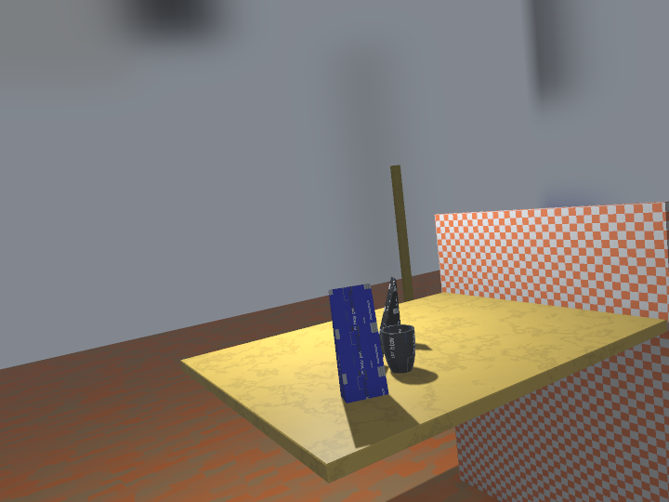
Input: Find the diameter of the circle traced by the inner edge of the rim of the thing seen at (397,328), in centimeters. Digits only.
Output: 6
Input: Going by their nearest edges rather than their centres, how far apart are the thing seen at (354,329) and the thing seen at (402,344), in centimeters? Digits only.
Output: 7
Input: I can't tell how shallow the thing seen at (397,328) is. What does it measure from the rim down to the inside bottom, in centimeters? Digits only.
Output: 9
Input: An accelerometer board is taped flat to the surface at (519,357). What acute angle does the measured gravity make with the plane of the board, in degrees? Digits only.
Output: 90
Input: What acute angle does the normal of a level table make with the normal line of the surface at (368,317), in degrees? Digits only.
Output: 79
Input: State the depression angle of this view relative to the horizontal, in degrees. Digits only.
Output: 6
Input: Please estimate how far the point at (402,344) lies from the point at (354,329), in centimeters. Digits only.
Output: 14
